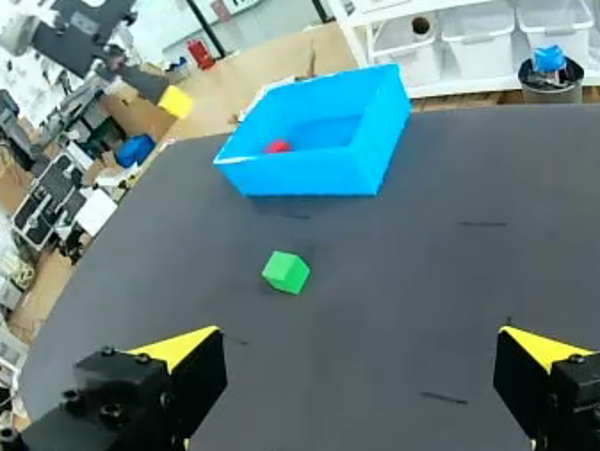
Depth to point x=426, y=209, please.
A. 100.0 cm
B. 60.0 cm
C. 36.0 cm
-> C.
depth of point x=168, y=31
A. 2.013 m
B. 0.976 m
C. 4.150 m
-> C.
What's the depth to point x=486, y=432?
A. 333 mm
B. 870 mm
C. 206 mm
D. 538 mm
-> C.
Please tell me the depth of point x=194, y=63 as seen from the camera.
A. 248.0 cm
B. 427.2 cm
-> B.
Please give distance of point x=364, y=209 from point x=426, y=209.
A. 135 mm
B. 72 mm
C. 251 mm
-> B.
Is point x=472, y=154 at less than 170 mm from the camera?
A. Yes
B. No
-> B.
